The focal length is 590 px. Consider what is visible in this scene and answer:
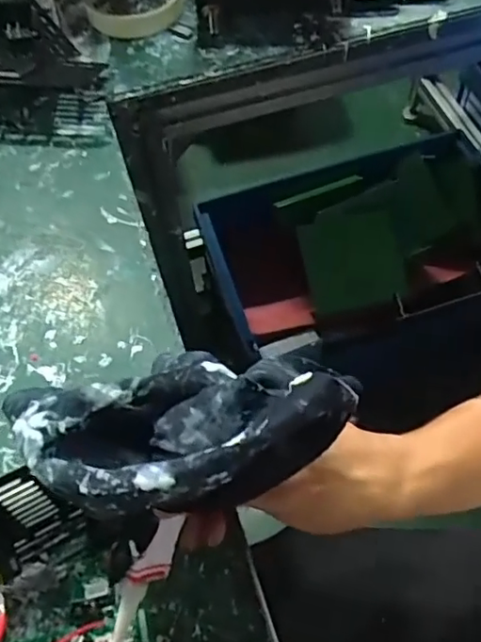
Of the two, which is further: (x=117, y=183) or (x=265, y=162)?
(x=265, y=162)

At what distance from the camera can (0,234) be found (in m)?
0.401

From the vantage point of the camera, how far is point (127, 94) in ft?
1.525

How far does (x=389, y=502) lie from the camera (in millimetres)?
277

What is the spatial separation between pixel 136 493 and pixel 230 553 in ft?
0.359

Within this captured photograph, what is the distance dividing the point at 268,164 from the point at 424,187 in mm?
485

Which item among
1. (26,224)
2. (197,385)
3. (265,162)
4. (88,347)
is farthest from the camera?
(265,162)

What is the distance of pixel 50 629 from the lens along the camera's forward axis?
28.4 cm

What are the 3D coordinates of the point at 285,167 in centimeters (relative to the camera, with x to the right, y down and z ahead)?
(11.1, -37.7, 143.0)

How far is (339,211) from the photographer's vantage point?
3.326ft

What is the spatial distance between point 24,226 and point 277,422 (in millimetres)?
267

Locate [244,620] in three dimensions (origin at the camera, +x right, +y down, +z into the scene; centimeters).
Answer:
(0.2, 14.4, 28.6)

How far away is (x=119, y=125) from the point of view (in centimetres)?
48.8

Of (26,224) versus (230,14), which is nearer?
(26,224)

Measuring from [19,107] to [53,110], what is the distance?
2.6 centimetres

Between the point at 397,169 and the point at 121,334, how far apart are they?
0.806 meters

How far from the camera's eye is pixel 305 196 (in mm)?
1022

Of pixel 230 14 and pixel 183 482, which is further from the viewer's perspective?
pixel 230 14

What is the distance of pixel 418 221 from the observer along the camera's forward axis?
1.014 m

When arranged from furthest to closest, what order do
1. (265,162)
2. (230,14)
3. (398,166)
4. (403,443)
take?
(265,162) → (398,166) → (230,14) → (403,443)

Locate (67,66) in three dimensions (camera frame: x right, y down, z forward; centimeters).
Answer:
(-13.8, -20.3, 46.6)

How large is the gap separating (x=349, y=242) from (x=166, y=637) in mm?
805

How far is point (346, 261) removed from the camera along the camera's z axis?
997 millimetres
